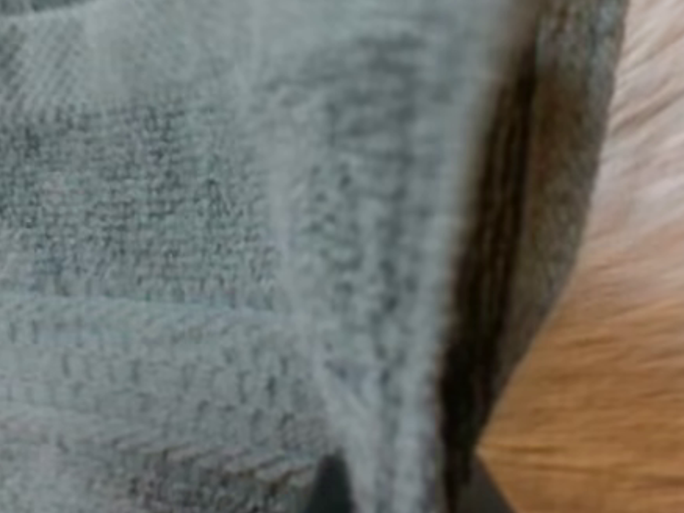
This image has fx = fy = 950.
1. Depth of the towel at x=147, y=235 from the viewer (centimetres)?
About 14.9 centimetres from the camera.
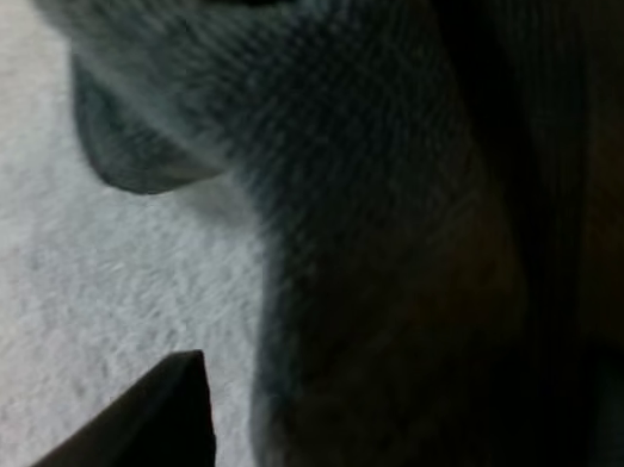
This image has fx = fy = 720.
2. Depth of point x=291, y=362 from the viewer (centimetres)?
About 10.5 centimetres from the camera.
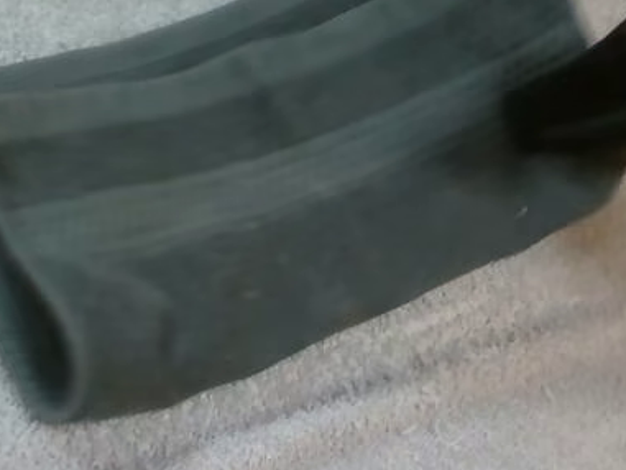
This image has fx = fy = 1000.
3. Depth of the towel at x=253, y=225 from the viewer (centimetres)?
About 35.3 centimetres from the camera.
